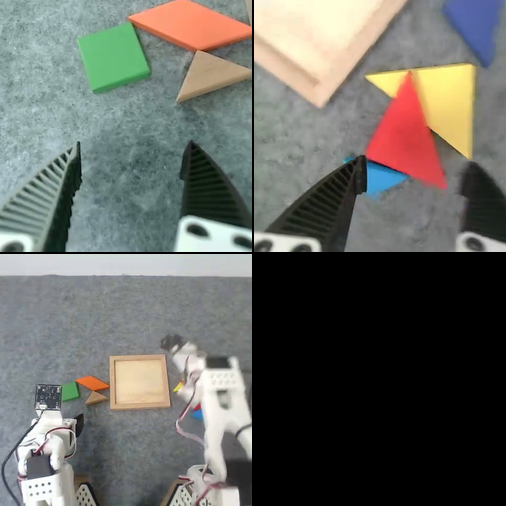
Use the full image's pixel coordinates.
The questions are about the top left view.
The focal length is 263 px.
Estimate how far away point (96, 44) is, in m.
0.146
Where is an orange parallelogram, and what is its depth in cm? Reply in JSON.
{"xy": [192, 24], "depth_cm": 14.7}
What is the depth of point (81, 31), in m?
0.155
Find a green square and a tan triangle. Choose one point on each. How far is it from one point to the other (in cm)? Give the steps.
Green square: at (114, 56), depth ≈ 14.4 cm
Tan triangle: at (212, 75), depth ≈ 13.8 cm
Difference across the image ≈ 5.2 cm
Depth difference = 14.4 - 13.8 = 0.6 cm
Distance = √(difference across the image² + depth difference²) = √(5.2² + 0.6²) = 5.2 cm
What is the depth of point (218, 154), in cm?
13.3
